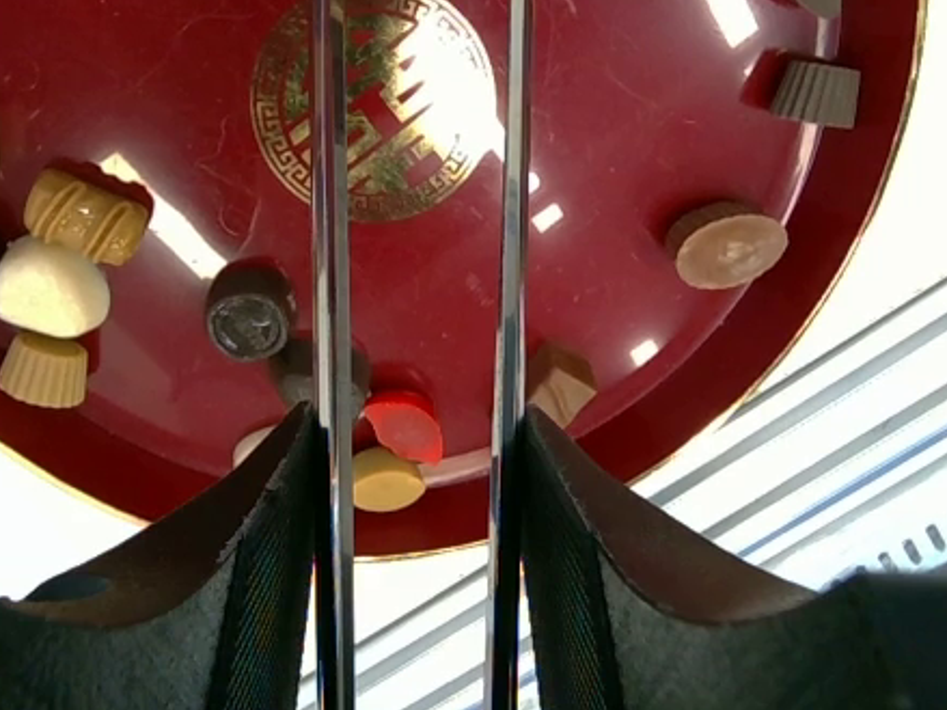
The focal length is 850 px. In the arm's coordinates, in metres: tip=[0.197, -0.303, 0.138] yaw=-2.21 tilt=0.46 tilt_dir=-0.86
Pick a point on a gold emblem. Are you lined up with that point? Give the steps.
Gold emblem: pixel (421, 83)
Where the gripper would land: (376, 214)
Gap right in the picture ≈ 0.014 m
Gap up in the picture ≈ 0.039 m
Picture right, in the arm's axes = (cos(yaw), sin(yaw)) = (cos(-2.21), sin(-2.21)) = (-0.597, -0.803)
Picture up, in the arm's axes = (-sin(yaw), cos(yaw)) = (0.803, -0.597)
Move = gap right · picture right + gap up · picture up = 0.014 · (-0.597, -0.803) + 0.039 · (0.803, -0.597) = (0.023, -0.035) m
New position = tip + move = (0.197, -0.303) + (0.023, -0.035) = (0.220, -0.338) m
Distance to move = √(0.023² + (-0.035)²) = 0.042 m
Lined up (within 0.02 m)? 0.042 ≥ 0.02, so no
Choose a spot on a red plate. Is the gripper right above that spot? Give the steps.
Red plate: pixel (115, 1)
Where the gripper would land: (376, 214)
Gap right in the picture ≈ -0.069 m
Gap up in the picture ≈ 0.062 m
Picture right, in the arm's axes = (cos(yaw), sin(yaw)) = (cos(-2.21), sin(-2.21)) = (-0.597, -0.803)
Picture up, in the arm's axes = (-sin(yaw), cos(yaw)) = (0.803, -0.597)
Move = gap right · picture right + gap up · picture up = -0.069 · (-0.597, -0.803) + 0.062 · (0.803, -0.597) = (0.091, 0.018) m
New position = tip + move = (0.197, -0.303) + (0.091, 0.018) = (0.288, -0.285) m
Distance to move = √(0.091² + 0.018²) = 0.093 m
Lined up (within 0.02 m)? 0.093 ≥ 0.02, so no
